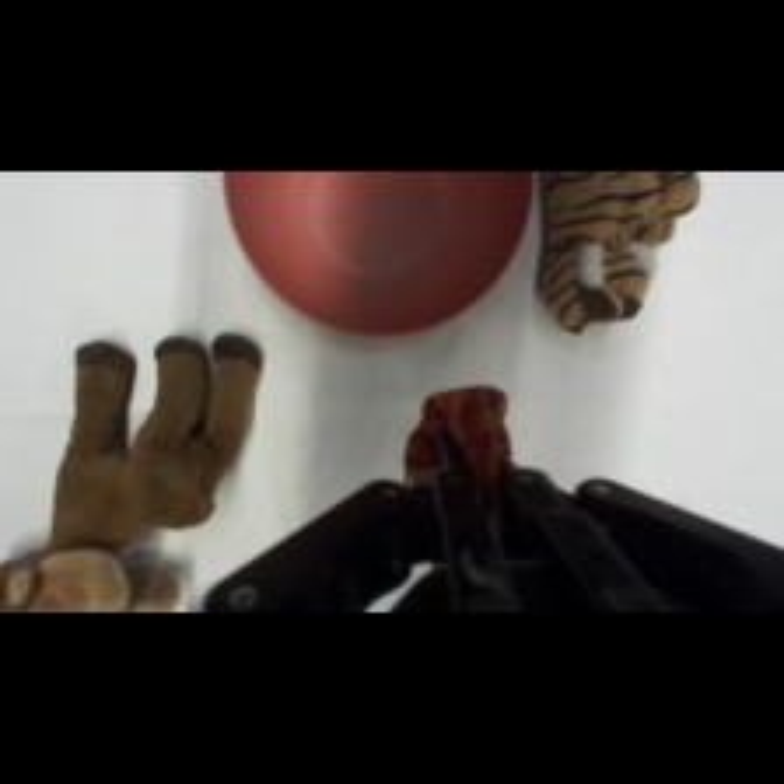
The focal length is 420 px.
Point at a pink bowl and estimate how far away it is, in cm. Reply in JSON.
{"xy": [369, 253], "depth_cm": 29.6}
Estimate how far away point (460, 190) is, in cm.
28.9
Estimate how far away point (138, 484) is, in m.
0.25
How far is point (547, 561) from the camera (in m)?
0.09
